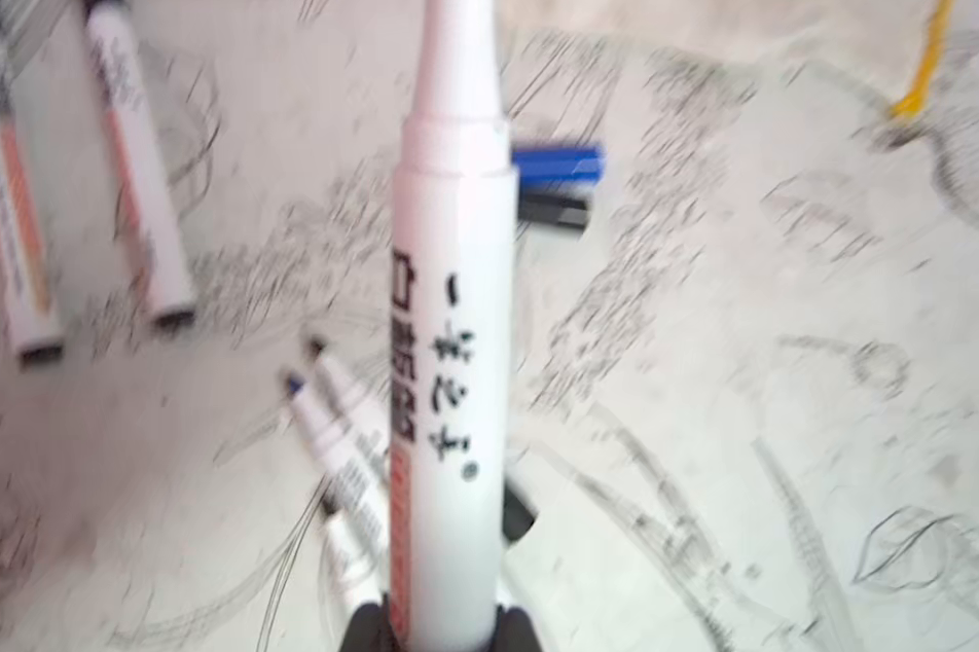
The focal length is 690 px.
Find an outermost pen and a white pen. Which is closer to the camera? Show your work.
Outermost pen: pixel (34, 325), depth ≈ 20.8 cm
White pen: pixel (451, 175), depth ≈ 7.2 cm
Compare the depths: 7.2 < 20.8
Answer: white pen
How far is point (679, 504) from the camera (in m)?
0.241
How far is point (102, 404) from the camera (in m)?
0.218
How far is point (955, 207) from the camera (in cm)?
28.4
